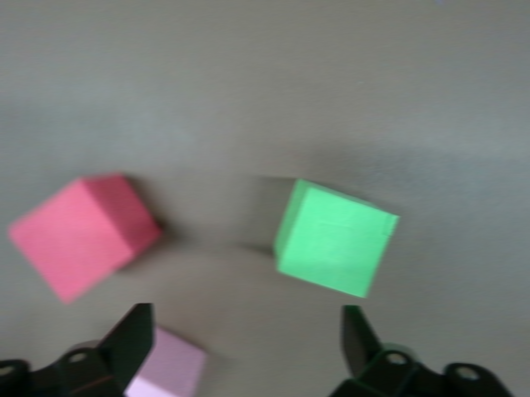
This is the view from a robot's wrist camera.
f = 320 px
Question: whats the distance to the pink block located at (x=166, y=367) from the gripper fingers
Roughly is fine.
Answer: 5 in.

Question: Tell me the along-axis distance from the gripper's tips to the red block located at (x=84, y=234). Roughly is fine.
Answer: 2 in.

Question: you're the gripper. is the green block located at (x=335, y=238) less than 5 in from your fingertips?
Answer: Yes.

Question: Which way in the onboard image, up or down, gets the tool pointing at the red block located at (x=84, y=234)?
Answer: Up.

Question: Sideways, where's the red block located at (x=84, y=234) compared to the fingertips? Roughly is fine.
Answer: 4 in left.

